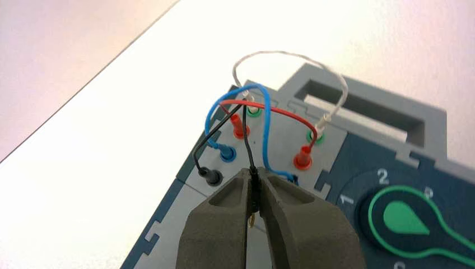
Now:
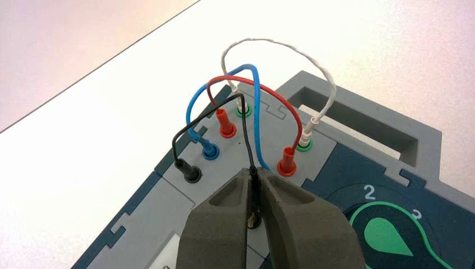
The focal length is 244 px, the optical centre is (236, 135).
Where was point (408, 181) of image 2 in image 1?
[417, 162]
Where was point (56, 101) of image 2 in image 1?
[61, 115]
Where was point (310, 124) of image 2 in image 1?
[323, 120]
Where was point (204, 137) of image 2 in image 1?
[221, 141]
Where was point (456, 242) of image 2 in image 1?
[466, 214]
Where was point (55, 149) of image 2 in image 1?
[70, 162]
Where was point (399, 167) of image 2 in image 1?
[409, 150]
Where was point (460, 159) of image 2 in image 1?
[463, 130]
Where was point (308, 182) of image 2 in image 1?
[324, 173]
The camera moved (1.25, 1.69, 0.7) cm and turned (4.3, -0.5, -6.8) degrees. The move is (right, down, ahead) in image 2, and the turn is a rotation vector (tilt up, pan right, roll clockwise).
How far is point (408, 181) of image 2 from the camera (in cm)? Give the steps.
In image 1: (417, 162)
Lens distortion: small
Without the rotation = (417, 162) rotated by (-4.3, 0.5, 6.8) degrees = (417, 203)
Disparity in y = 203 − 181 = 22 px
Pixels from centre = 203 − 135 = 68 px
Depth = (focal length × move down − pixels from centre × move ahead) / disparity = (244 × 1.69 − 68 × 0.7) / 22 = (412.36 − 47.6) / 22 = 364.76 / 22 = 16.6 cm
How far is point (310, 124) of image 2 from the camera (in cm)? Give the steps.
In image 1: (323, 120)
Lens distortion: small
Without the rotation = (323, 120) rotated by (-4.3, 0.5, 6.8) degrees = (325, 149)
Disparity in y = 149 − 124 = 25 px
Pixels from centre = 149 − 135 = 14 px
Depth = (focal length × move down − pixels from centre × move ahead) / disparity = (244 × 1.69 − 14 × 0.7) / 25 = (412.36 − 9.8) / 25 = 402.56 / 25 = 16.1 cm
